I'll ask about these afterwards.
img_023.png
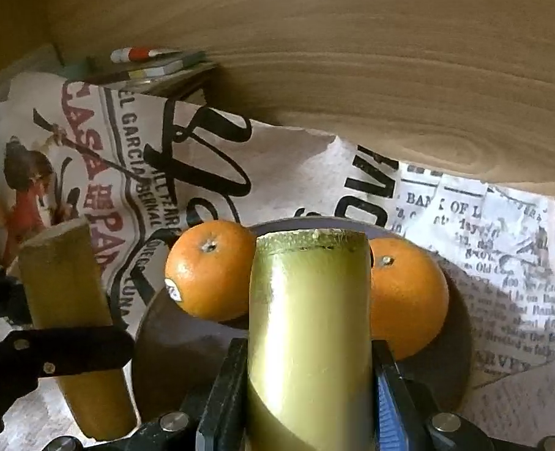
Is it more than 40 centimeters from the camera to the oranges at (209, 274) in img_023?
no
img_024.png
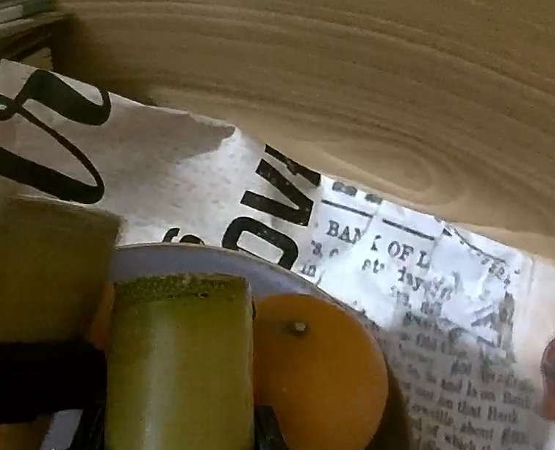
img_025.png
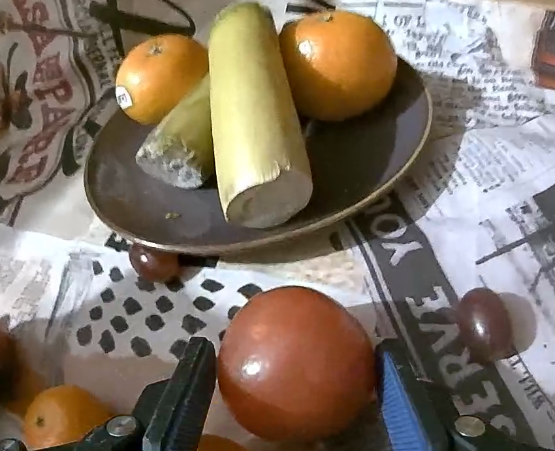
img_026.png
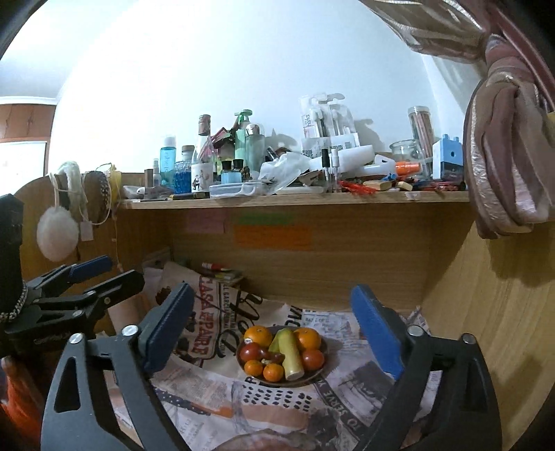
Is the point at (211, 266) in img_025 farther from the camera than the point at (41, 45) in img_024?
no
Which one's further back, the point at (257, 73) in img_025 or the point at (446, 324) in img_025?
the point at (257, 73) in img_025
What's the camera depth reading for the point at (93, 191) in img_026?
roughly 36.9 centimeters
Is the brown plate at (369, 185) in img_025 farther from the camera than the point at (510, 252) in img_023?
no
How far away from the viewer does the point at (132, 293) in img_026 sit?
roughly 13.1 centimeters
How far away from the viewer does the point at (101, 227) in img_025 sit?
roughly 21.1 centimeters
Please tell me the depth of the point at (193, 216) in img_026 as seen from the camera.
roughly 62.6 centimeters
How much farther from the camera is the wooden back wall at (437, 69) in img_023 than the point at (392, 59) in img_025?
4.4 centimeters
